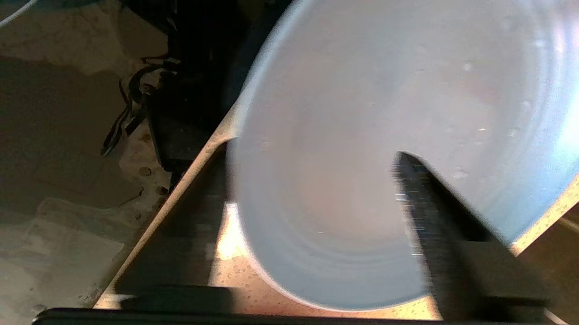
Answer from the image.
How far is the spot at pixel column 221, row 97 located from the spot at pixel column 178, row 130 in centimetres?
~2.4 cm

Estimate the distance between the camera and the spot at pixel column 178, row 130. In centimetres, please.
~13.2 cm

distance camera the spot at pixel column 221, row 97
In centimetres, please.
~13.4 cm

